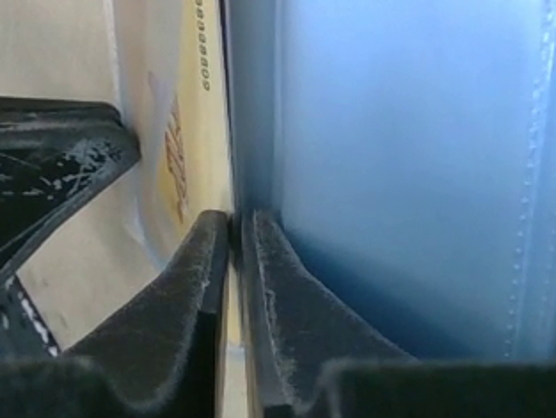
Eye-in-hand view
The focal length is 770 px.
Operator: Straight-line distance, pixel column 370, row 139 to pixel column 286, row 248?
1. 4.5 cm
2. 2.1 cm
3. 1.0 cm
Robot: 2.
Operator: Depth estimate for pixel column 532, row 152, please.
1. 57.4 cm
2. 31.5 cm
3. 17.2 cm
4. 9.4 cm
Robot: 4.
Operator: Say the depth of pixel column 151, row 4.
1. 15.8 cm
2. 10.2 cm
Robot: 1.
